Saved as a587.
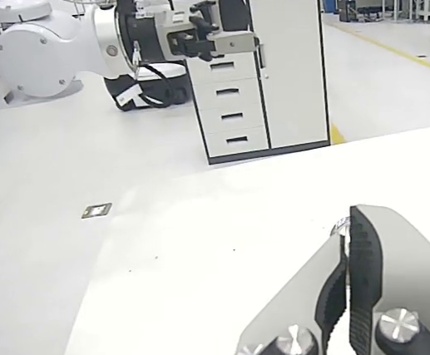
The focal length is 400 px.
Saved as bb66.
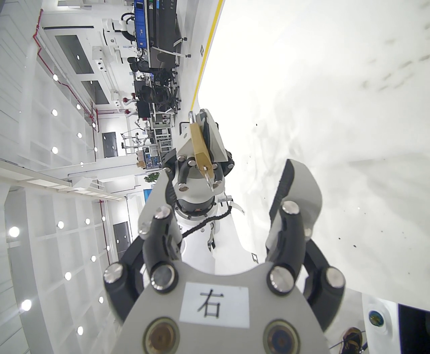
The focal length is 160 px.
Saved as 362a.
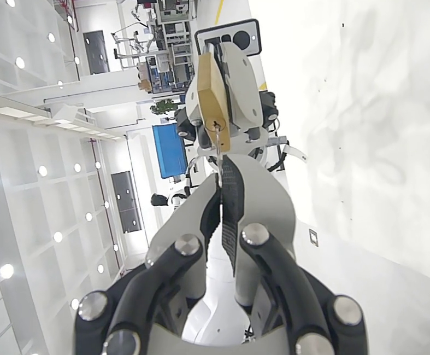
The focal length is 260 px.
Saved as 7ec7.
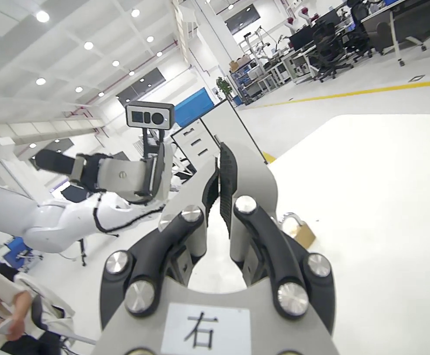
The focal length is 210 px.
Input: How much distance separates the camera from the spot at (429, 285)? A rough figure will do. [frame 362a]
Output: It's roughly 42 inches from the lens.
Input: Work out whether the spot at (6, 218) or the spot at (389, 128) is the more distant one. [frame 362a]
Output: The spot at (6, 218) is deeper.
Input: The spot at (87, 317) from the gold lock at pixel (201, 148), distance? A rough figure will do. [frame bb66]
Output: It comes to 236 inches.
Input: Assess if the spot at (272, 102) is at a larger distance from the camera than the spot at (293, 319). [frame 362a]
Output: yes
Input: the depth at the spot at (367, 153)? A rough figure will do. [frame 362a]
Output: Estimated at 13 inches.
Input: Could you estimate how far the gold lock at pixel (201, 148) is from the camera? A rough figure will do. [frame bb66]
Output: Around 5 inches.
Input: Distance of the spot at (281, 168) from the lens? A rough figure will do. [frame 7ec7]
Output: Maybe 21 inches.
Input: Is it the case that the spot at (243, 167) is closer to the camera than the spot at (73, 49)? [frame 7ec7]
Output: yes
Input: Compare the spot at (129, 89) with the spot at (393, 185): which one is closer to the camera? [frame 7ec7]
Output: the spot at (393, 185)
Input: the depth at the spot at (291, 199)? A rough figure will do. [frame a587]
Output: Depth: 20 inches.
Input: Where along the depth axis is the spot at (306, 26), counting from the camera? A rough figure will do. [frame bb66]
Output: Looks like 8 inches.
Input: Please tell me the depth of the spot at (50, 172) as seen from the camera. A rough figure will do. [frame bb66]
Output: Close to 132 inches.
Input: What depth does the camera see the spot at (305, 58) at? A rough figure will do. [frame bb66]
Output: It's about 8 inches away.
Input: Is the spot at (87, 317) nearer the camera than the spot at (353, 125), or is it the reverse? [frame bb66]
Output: The spot at (353, 125), I think.
